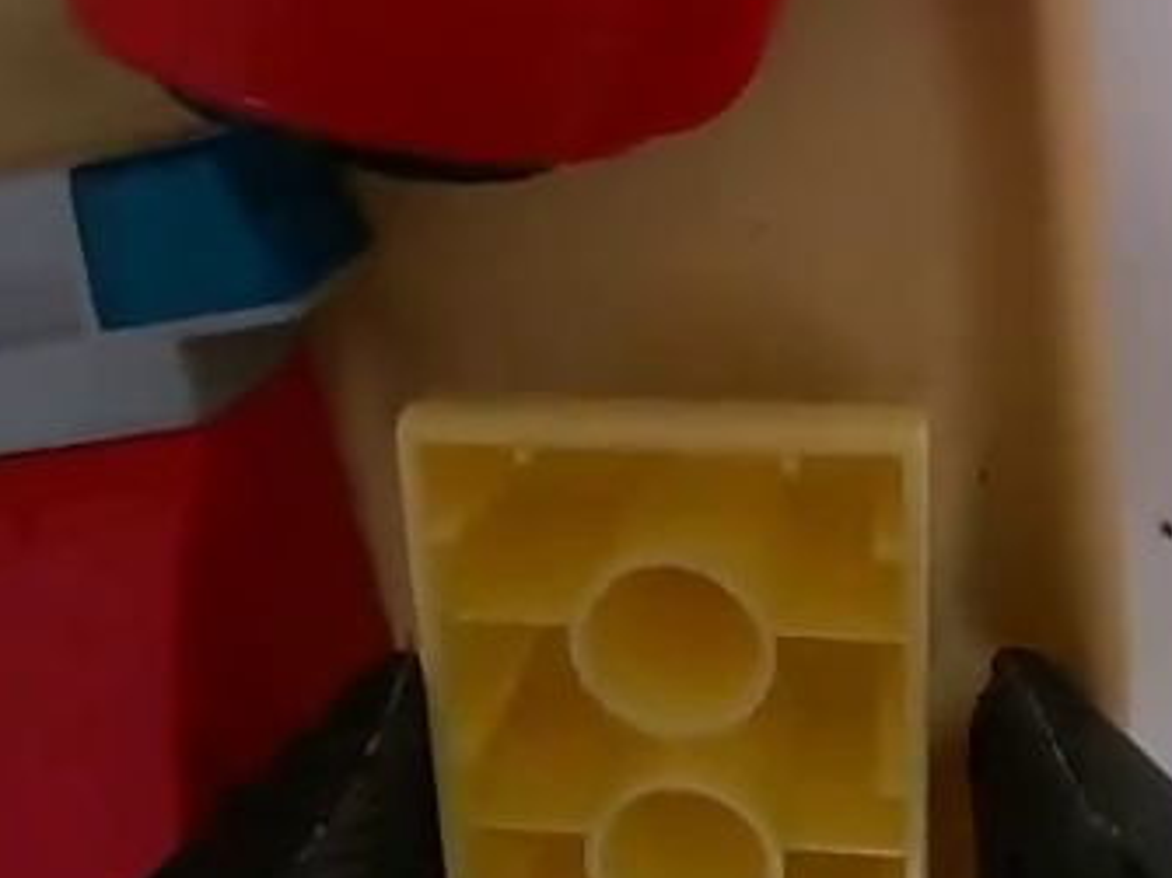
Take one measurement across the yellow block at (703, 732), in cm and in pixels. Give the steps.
True size ≈ 3.1 cm
Opposite edges: (435, 732), (925, 732)
Size in the image = 925 − 435 = 490 px
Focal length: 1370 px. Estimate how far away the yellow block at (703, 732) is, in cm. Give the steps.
Distance from the camera = focal length × true size / size in the image = 1370 × 3.1 / 490 = 8.7 cm
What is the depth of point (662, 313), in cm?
10.3
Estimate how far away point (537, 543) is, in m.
0.09
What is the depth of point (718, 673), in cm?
8.6
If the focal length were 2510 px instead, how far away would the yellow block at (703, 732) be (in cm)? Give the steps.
Distance from the camera = focal length × true size / size in the image = 2510 × 3.1 / 490 = 15.9 cm
